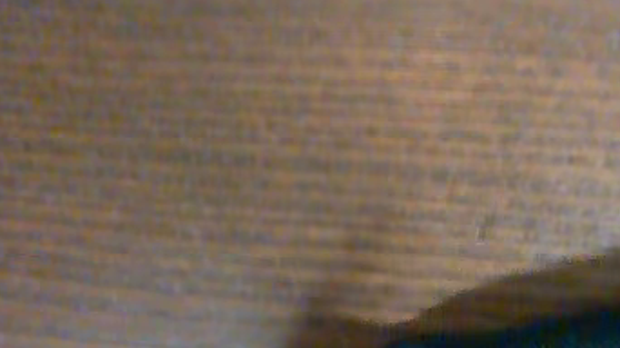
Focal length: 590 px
Range to the spot at [37, 28] (inches)? Number only. Answer: 4.2
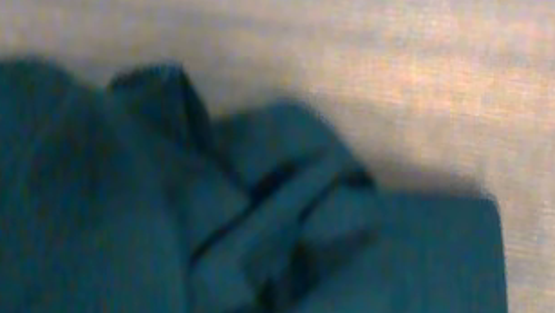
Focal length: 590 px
Range to the spot at [425, 239] (inches)? Number only. Answer: 11.3
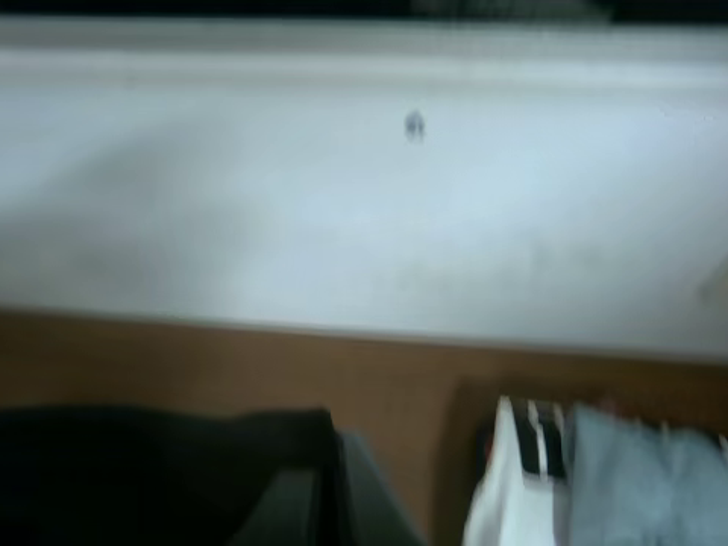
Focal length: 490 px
Range to the spot at [419, 203] (inches)? Number only. Answer: 19.2
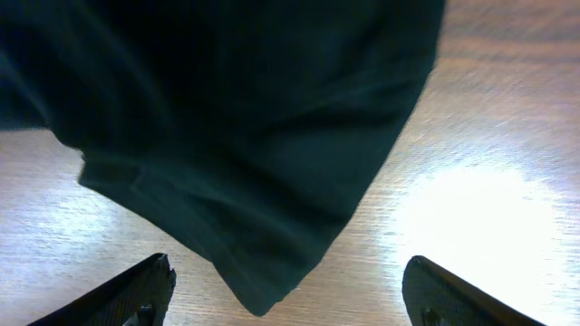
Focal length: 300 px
Range to the spot at [575, 227] (inches)? Number only. Answer: 6.4
